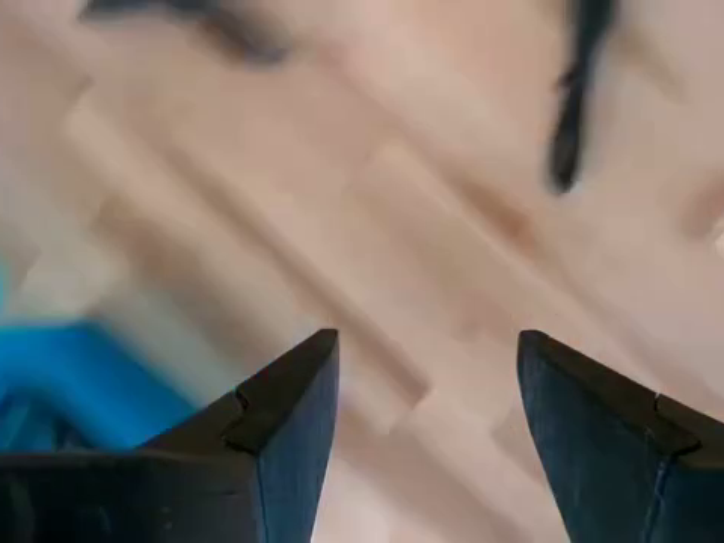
In camera coordinates, pixel <478, 397> has a depth of 0.276 meters.
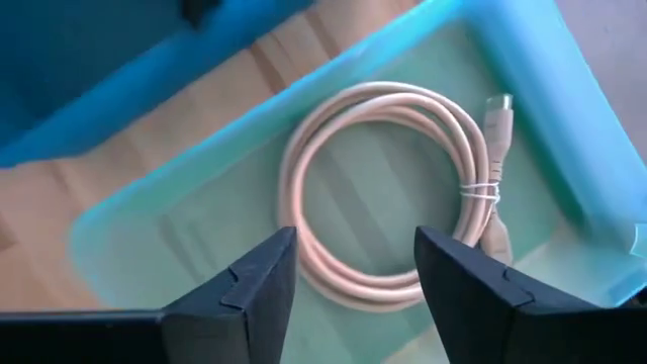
In camera coordinates, pixel <545, 30> has a depth of 0.173 meters.
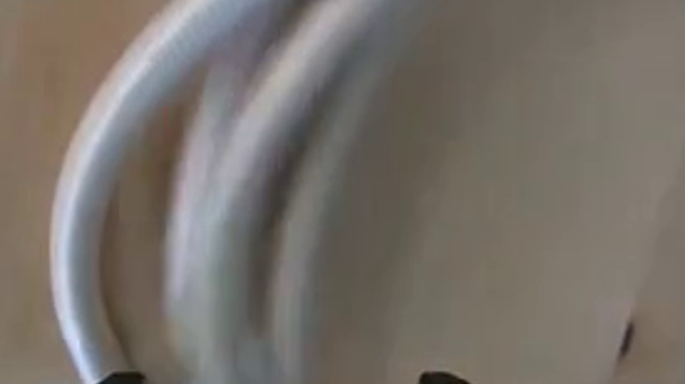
In camera coordinates, pixel <562, 365> has a depth of 0.152 meters.
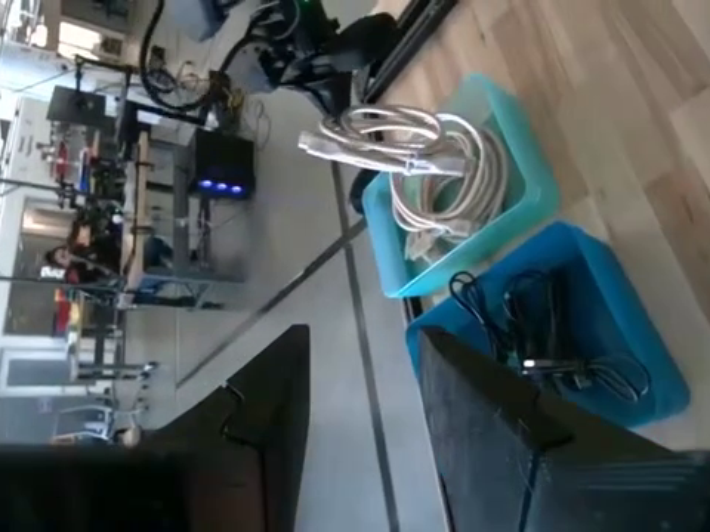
In camera coordinates, pixel <679, 436> has a depth of 0.415 meters.
